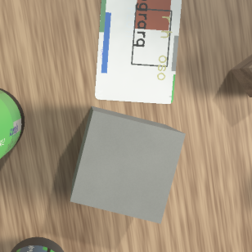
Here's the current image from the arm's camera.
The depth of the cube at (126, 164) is 8.7 inches.
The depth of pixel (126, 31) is 10.4 inches.
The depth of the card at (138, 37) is 10.5 inches.
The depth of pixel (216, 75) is 10.8 inches.
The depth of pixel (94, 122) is 8.5 inches.
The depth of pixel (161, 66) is 10.6 inches.
